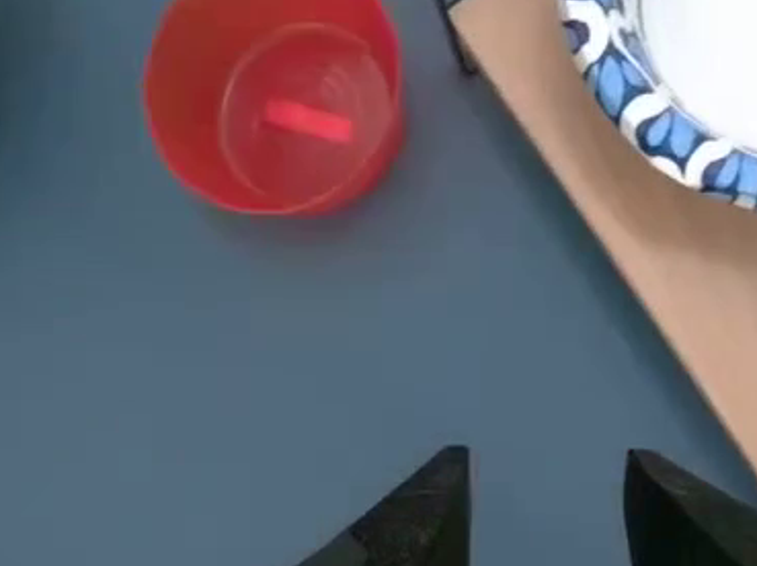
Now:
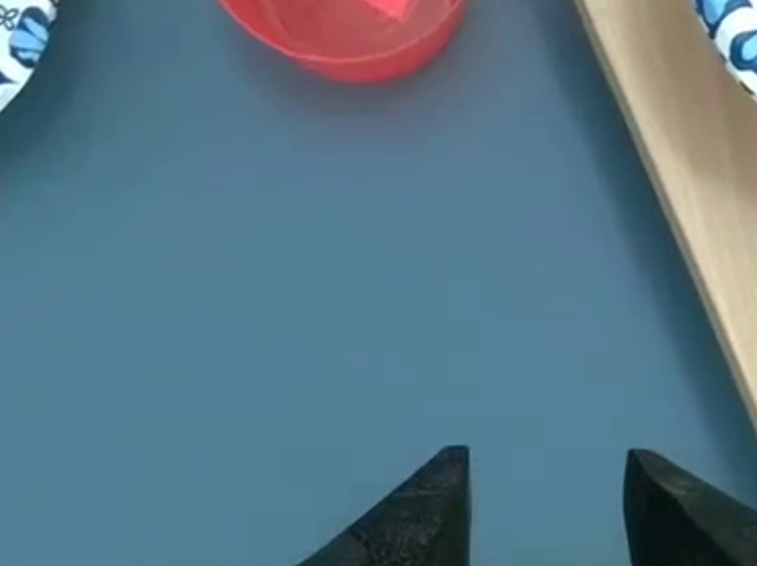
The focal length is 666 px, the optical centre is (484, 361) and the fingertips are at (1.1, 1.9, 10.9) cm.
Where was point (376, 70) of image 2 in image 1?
[331, 202]
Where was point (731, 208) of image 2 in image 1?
[692, 274]
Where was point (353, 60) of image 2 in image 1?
[302, 203]
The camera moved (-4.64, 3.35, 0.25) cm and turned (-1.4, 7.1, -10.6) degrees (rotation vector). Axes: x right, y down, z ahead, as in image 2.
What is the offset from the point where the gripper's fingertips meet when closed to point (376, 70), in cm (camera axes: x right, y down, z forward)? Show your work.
In image 1: (331, 202)
Lens distortion: small
With the camera's turn undone = (331, 202) rotated by (1.4, -7.1, 10.6) degrees = (276, 145)
Shift in x = 276 - 376 = -100 px
Pixels from centre = 276 - 484 = -208 px
Depth = (focal length · move right - pixels from centre · move ahead) / shift = (666 · (-4.64) - (-208) · 0.25) / (-100) = (-3090.24 - (-52)) / (-100) = -3038.24 / (-100) = 30.4 cm
Right of the camera = (x - centre x) · depth / focal length = (376 - 484) · 30.4 / 666 = -4.9 cm
Down from the camera = (y - centre y) · depth / focal length = (70 - 361) · 30.4 / 666 = -13.3 cm
Offset = (right, down, depth) - fingertips = (-4.9, -13.3, 30.4) - (1.1, 1.9, 10.9) = (-6.0, -15.2, 19.5) cm
Would closing now pinch that exact spot? no
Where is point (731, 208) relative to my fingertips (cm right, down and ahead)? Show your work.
In image 1: (692, 274)
Lens distortion: small
With the camera's turn undone = (692, 274) rotated by (1.4, -7.1, 10.6) degrees = (619, 292)
Shift in x = 619 - 731 = -112 px
Pixels from centre = 619 - 484 = 135 px
Depth = (focal length · move right - pixels from centre · move ahead) / shift = (666 · (-4.64) - 135 · 0.25) / (-112) = (-3090.24 - 33.75) / (-112) = -3123.99 / (-112) = 27.9 cm
Right of the camera = (x - centre x) · depth / focal length = (731 - 484) · 27.9 / 666 = 10.3 cm
Down from the camera = (y - centre y) · depth / focal length = (208 - 361) · 27.9 / 666 = -6.4 cm
Offset = (right, down, depth) - fingertips = (10.3, -6.4, 27.9) - (1.1, 1.9, 10.9) = (9.2, -8.3, 17.0) cm
Would closing now pinch that exact spot? no
